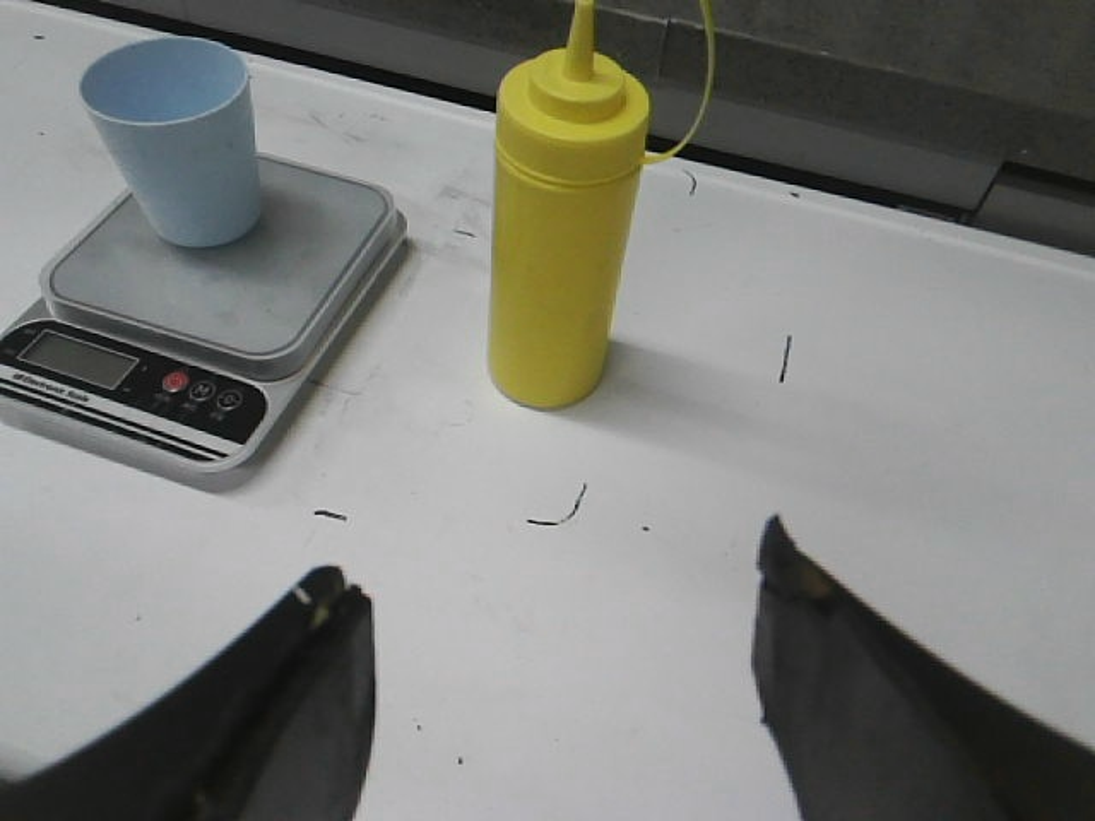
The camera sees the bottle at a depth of 32.1 cm.
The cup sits 43.1 cm from the camera.
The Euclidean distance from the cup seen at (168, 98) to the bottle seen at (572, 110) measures 23.3 cm.
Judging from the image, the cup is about 10.0 cm long.
